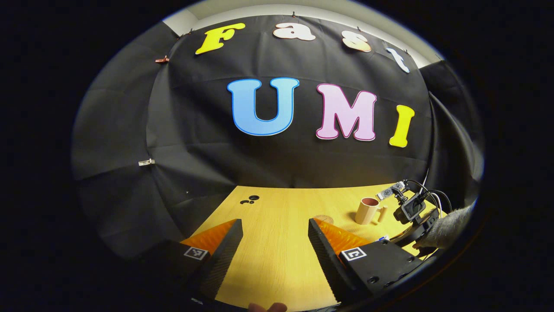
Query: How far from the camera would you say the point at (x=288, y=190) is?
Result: Roughly 73.6 centimeters.
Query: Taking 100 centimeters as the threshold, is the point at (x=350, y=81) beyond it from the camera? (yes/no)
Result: No.
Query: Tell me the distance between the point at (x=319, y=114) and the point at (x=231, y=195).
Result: About 63.0 centimeters apart.
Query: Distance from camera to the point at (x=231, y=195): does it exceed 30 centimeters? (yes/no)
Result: Yes.
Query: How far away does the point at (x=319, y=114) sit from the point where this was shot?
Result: Looks like 60.7 centimeters.
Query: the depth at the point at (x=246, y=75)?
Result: 53.9 centimeters, roughly.
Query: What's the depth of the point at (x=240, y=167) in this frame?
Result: Estimated at 71.5 centimeters.
